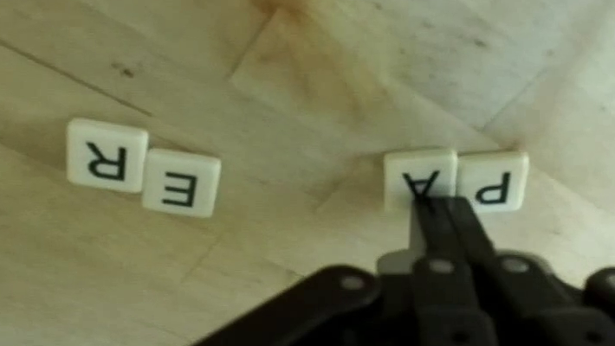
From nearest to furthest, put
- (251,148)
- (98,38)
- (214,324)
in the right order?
(98,38) < (251,148) < (214,324)

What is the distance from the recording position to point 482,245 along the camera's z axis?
0.138m

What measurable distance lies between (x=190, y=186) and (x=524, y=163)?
88 mm

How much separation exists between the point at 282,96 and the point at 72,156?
0.055 metres

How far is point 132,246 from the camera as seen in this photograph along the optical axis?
184mm

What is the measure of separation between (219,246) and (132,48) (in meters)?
0.066

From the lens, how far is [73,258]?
0.614ft

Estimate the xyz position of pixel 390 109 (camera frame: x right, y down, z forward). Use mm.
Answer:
(21, -16, 157)

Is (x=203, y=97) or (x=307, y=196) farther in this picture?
(x=307, y=196)

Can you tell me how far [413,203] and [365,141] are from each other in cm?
2.2

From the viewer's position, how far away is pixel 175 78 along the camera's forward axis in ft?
0.491

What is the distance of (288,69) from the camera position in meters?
0.149

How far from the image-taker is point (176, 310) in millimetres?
204

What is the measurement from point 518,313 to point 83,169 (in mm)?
110

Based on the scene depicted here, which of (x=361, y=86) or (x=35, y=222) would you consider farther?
(x=35, y=222)

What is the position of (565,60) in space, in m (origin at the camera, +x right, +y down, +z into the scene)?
(0.061, -0.027, 0.149)

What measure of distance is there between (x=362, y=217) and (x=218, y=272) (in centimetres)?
4.8

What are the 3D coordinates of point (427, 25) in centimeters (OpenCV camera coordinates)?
(2.7, -3.3, 14.2)

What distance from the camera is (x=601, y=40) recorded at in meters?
0.146

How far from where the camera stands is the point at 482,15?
141 mm

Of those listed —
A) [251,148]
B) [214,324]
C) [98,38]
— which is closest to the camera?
[98,38]

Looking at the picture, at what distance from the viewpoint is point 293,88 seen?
152 mm
